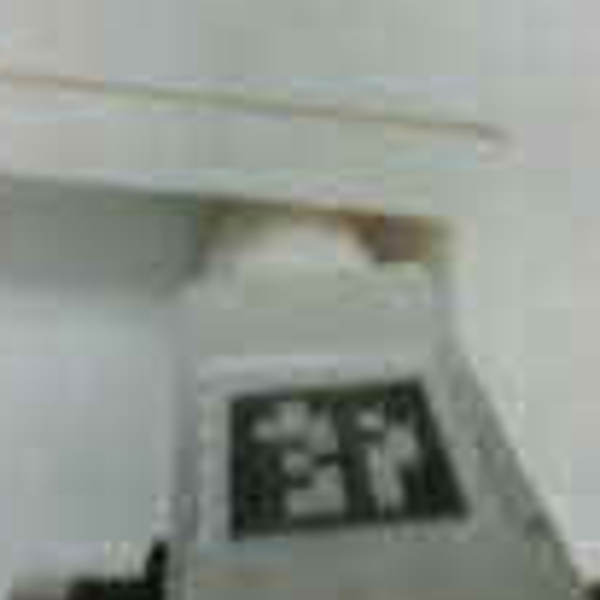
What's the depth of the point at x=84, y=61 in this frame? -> The camera is 116 millimeters from the point at x=84, y=61.
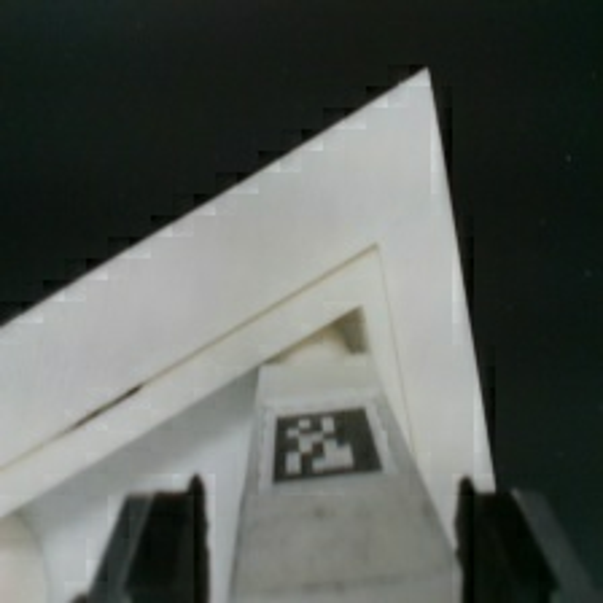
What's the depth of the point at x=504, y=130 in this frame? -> The camera is 139 millimeters from the point at x=504, y=130.
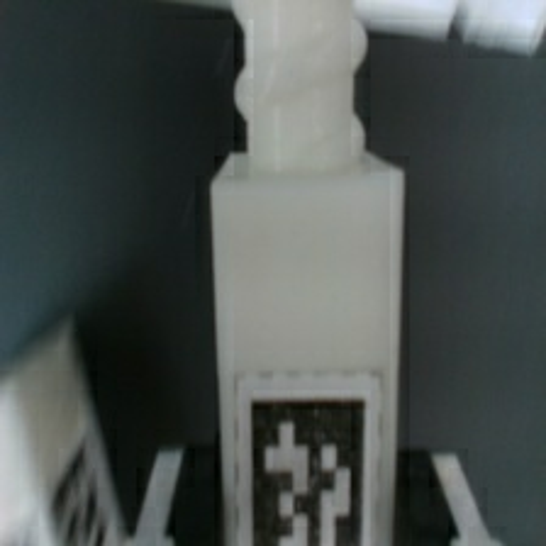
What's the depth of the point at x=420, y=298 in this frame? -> The camera is 132 millimeters from the point at x=420, y=298.
